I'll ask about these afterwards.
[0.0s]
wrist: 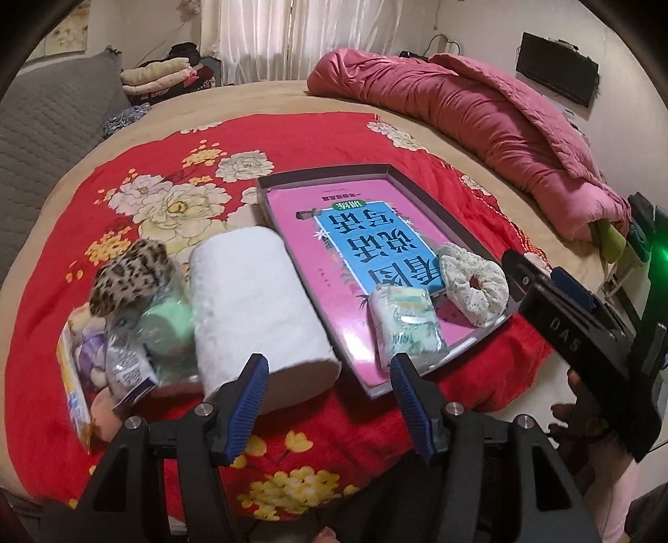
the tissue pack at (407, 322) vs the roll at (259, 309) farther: tissue pack
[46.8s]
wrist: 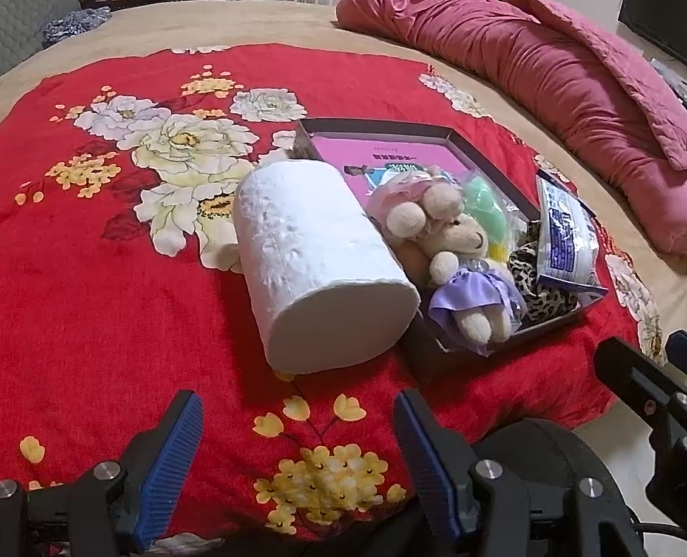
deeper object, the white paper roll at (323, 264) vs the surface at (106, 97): surface at (106, 97)
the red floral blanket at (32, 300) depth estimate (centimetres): 20.7
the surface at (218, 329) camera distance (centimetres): 23.4
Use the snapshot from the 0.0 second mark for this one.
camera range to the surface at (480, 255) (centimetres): 28.4
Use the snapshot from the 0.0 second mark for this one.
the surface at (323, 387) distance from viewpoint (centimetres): 17.9
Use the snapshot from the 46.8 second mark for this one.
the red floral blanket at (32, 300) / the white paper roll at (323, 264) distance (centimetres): 22.3
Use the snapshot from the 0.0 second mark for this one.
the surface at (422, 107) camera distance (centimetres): 71.3
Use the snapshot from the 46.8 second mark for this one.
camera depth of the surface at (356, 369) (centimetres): 23.7
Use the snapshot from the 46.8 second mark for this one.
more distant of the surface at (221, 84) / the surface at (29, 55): surface at (29, 55)
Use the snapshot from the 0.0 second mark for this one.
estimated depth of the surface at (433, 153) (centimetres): 55.2
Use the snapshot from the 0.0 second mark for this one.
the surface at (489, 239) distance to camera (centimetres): 33.0
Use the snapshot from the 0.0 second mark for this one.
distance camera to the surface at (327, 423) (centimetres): 17.7
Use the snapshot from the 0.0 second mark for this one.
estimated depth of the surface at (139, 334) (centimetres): 13.8
